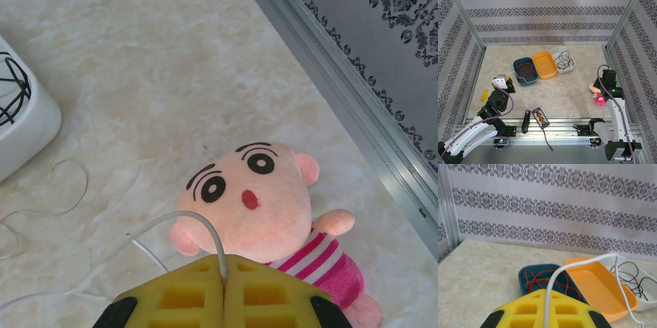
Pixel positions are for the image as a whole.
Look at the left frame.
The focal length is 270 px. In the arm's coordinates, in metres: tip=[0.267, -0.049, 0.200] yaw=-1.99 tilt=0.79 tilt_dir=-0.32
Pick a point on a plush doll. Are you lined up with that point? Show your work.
Plush doll: pixel (253, 198)
Spot straight below the gripper: (238, 263)
Gap right in the picture ~ 0.015 m
Gap up in the picture ~ 0.046 m
Picture right, in the arm's axes = (cos(yaw), sin(yaw)) = (cos(-1.99), sin(-1.99)) = (-0.407, -0.913)
Picture up, in the arm's axes = (-sin(yaw), cos(yaw)) = (0.913, -0.407)
Move = gap right * picture right + gap up * picture up = 0.015 * (-0.407, -0.913) + 0.046 * (0.913, -0.407) = (0.036, -0.032) m
Target = tip + move = (0.267, -0.049) + (0.036, -0.032) = (0.303, -0.081) m
Length of the move = sqrt(0.036**2 + (-0.032)**2) = 0.048 m
Lined up (within 0.02 m)? 0.048 >= 0.02, so no
